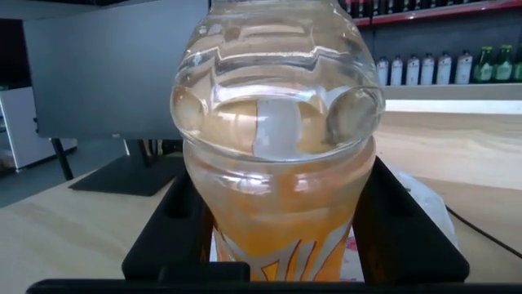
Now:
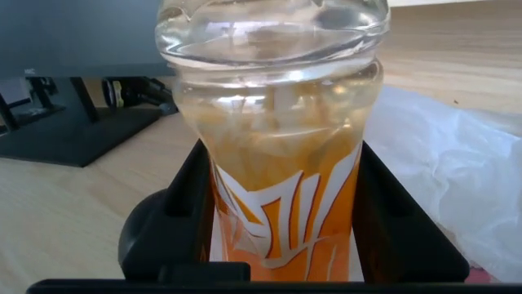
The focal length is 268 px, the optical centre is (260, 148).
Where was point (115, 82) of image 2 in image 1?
[159, 139]
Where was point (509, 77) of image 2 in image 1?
[405, 142]
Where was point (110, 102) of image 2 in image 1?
[152, 151]
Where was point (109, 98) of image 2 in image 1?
[152, 148]
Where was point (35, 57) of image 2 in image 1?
[118, 126]
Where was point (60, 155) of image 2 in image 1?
[132, 189]
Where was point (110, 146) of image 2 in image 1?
[164, 183]
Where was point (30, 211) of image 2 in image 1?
[127, 221]
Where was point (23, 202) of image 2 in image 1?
[120, 216]
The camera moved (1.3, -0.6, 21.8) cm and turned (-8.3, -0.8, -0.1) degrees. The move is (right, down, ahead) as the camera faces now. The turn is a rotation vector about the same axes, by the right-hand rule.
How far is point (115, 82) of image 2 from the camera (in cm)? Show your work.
In image 1: (159, 139)
Lens distortion: small
Corrected for the turn = (159, 139) rotated by (8.3, 0.8, 0.1) degrees = (162, 100)
Disparity in x = 162 - 115 = 47 px
Pixels from centre = 162 - 260 = -98 px
Depth = (focal length * move right - pixels from centre * move ahead) / disparity = (268 * 1.3 - (-98) * 21.8) / 47 = (348.4 - (-2136.4)) / 47 = 2484.8 / 47 = 52.9 cm
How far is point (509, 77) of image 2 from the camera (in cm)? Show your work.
In image 1: (405, 142)
Lens distortion: small
Corrected for the turn = (405, 142) rotated by (8.3, 0.8, 0.1) degrees = (412, 103)
Disparity in x = 412 - 509 = -97 px
Pixels from centre = 412 - 260 = 152 px
Depth = (focal length * move right - pixels from centre * move ahead) / disparity = (268 * 1.3 - 152 * 21.8) / (-97) = (348.4 - 3313.6) / (-97) = -2965.2 / (-97) = 30.6 cm
